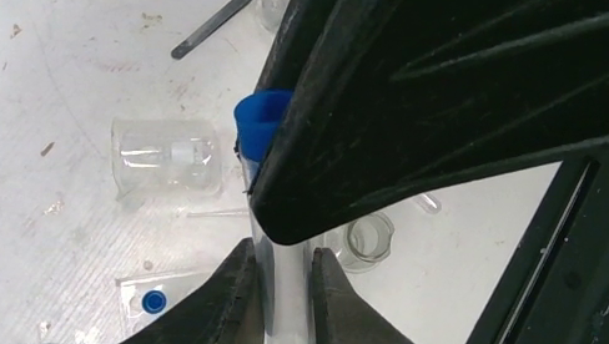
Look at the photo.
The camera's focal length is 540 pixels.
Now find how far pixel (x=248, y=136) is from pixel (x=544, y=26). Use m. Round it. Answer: The actual distance between pixel (x=544, y=26) and pixel (x=248, y=136) is close to 0.05m.
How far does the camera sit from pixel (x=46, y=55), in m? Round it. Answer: From where the picture was taken, pixel (x=46, y=55) is about 0.40m away.
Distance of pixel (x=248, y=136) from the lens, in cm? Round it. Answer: The camera is separated from pixel (x=248, y=136) by 10cm.
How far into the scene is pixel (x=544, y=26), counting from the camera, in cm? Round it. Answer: From the viewpoint of this photo, pixel (x=544, y=26) is 8cm away.
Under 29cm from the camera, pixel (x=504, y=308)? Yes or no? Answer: No
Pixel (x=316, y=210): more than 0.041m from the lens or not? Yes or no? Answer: Yes
